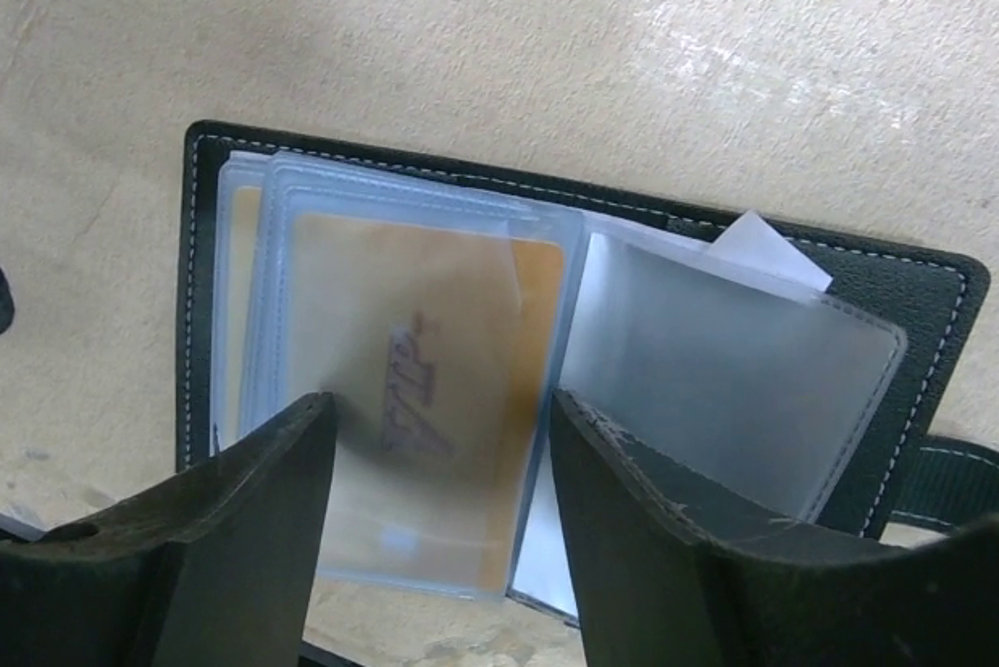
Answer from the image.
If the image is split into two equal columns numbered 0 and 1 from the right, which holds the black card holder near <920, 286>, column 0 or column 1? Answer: column 0
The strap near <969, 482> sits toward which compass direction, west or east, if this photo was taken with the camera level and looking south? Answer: west
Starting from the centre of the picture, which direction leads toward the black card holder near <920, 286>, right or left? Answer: right
